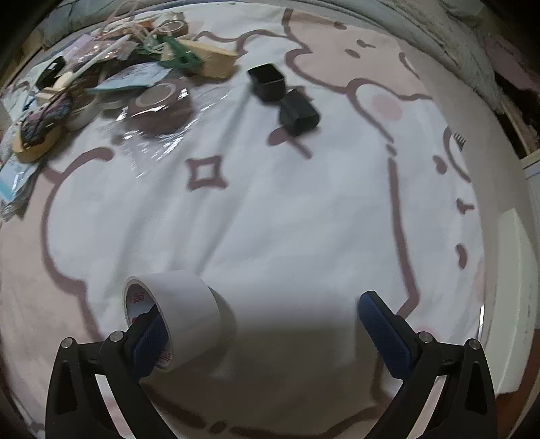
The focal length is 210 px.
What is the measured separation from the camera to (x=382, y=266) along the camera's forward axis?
0.131 m

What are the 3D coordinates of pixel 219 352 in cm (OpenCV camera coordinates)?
(-3.0, 7.3, 10.6)

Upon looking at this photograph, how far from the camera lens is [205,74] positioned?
0.150 meters

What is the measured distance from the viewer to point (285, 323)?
11.7cm

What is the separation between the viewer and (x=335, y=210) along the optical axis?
0.134m

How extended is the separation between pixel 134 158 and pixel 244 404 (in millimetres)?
184

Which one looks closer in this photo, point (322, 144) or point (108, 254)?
point (108, 254)

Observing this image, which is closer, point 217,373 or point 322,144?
point 217,373

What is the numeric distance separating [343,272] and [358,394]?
3.87 inches

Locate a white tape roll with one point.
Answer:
(182, 317)

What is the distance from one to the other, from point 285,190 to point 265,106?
0.080m

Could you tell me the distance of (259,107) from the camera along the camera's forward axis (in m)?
0.151

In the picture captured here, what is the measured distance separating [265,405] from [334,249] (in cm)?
11.4

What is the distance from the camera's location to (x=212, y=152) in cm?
13.3

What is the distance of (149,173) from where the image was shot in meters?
0.121

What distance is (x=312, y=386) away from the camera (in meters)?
0.108

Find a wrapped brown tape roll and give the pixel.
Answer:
[159, 98]

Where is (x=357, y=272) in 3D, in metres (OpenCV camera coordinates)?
(0.057, 0.029, 0.129)
